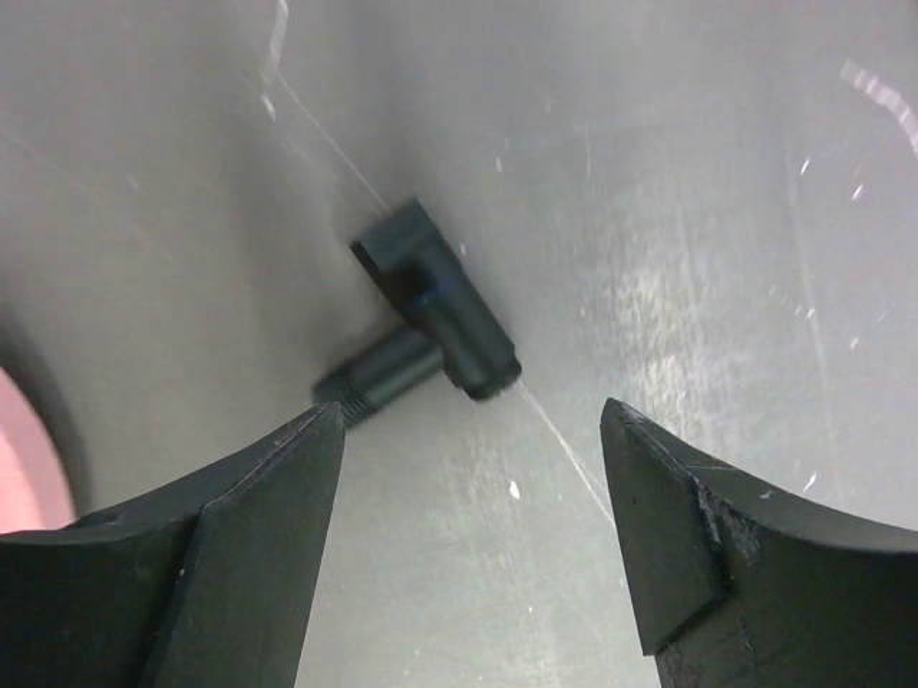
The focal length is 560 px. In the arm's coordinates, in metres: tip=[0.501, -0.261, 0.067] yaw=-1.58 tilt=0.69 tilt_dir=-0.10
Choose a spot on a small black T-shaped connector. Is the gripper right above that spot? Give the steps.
Small black T-shaped connector: pixel (453, 336)
Going straight down, the gripper lands at: (465, 392)
Offset right in the image: about -0.003 m
Offset up in the image: about 0.018 m
Image right, in the arm's axes = (cos(yaw), sin(yaw)) = (cos(-1.58), sin(-1.58)) = (-0.009, -1.000)
Image up, in the arm's axes = (-sin(yaw), cos(yaw)) = (1.000, -0.009)
Move = offset right * image right + offset up * image up = -0.003 * (-0.009, -1.000) + 0.018 * (1.000, -0.009) = (0.018, 0.003) m
Target = tip + move = (0.501, -0.261) + (0.018, 0.003) = (0.519, -0.258) m
Distance to move = sqrt(0.018^2 + 0.003^2) = 0.018 m
Lined up (within 0.02 m)? 0.018 < 0.02, so yes
